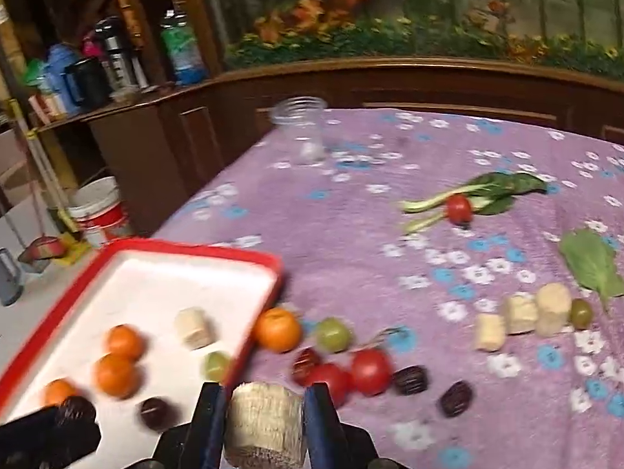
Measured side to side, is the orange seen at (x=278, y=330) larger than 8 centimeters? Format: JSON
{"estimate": false}
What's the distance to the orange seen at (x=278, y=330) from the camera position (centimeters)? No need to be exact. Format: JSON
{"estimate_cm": 30}
